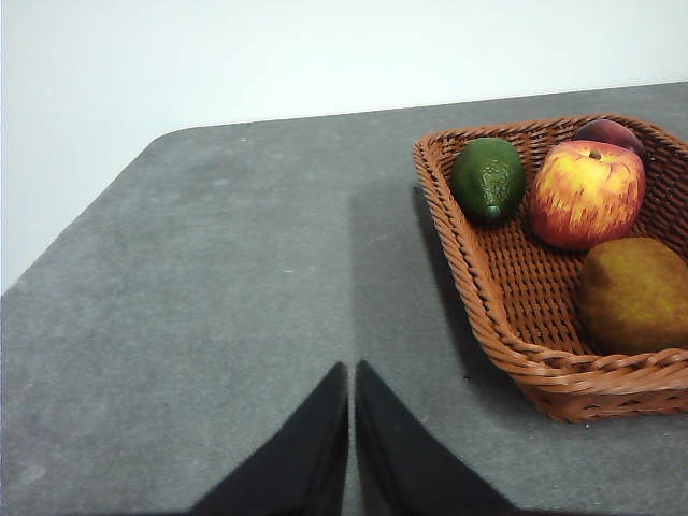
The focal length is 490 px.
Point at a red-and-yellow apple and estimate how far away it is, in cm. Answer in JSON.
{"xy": [588, 187], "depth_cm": 30.3}
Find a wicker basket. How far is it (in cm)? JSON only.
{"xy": [517, 284], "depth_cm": 31.9}
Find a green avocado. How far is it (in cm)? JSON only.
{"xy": [488, 177], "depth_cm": 35.6}
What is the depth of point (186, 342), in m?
0.315
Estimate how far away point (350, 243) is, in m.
0.402
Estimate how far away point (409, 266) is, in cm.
36.7
